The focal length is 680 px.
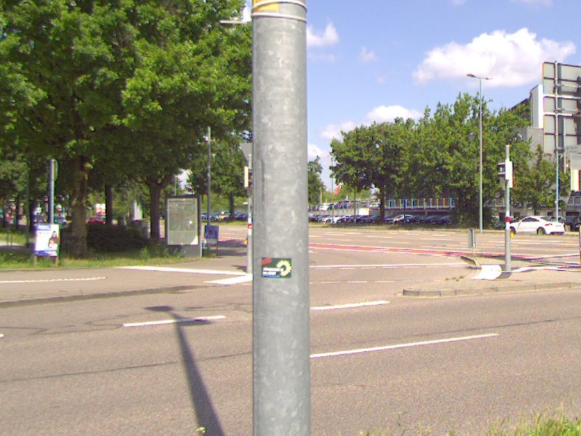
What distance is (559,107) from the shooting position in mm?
21254

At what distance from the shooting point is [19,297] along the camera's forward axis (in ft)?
42.9

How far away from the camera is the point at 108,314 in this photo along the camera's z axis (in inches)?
405

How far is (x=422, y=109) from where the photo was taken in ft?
228

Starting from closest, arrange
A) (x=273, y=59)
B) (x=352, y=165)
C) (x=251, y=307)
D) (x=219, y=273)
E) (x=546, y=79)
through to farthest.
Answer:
(x=273, y=59)
(x=251, y=307)
(x=219, y=273)
(x=546, y=79)
(x=352, y=165)

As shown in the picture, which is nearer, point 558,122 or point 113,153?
point 558,122

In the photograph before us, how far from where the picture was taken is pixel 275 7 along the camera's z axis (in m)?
2.11

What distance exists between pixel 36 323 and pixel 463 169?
54.1m

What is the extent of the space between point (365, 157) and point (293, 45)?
69681 millimetres

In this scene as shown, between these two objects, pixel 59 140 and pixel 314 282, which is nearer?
pixel 314 282

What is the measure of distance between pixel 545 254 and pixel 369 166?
5063cm

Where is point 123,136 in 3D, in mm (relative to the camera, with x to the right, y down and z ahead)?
(-5886, -2800, 25182)

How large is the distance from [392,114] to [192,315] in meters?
66.3

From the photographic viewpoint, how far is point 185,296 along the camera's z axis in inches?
496

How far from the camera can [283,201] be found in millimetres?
2168

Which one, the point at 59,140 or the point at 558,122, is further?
the point at 59,140

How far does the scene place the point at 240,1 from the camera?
7.04ft

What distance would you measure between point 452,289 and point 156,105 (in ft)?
47.6

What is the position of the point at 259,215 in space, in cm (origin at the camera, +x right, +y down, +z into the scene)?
(-9, -1, 211)

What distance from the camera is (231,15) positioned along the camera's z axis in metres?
2.33

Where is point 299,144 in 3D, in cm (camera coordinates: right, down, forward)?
(3, -22, 212)

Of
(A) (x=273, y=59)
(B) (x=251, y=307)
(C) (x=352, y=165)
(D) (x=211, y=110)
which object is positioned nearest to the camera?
(A) (x=273, y=59)

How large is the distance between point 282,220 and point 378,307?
8.36m
